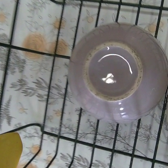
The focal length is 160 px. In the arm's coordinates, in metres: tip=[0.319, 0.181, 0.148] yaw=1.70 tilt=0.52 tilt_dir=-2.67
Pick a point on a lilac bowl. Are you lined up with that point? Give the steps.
Lilac bowl: pixel (118, 72)
Where the gripper would land: (110, 120)
Gap right in the picture: about 0.009 m
Gap up in the picture: about 0.042 m
Picture right, in the arm's axes = (cos(yaw), sin(yaw)) = (cos(1.70), sin(1.70)) = (-0.129, 0.992)
Picture up, in the arm's axes = (-sin(yaw), cos(yaw)) = (-0.992, -0.129)
Move = gap right * picture right + gap up * picture up = 0.009 * (-0.129, 0.992) + 0.042 * (-0.992, -0.129) = (-0.043, 0.004) m
New position = tip + move = (0.319, 0.181) + (-0.043, 0.004) = (0.276, 0.185) m
Length of the move = sqrt((-0.043)^2 + 0.004^2) = 0.043 m
Lined up (within 0.02 m)? 0.043 >= 0.02, so no
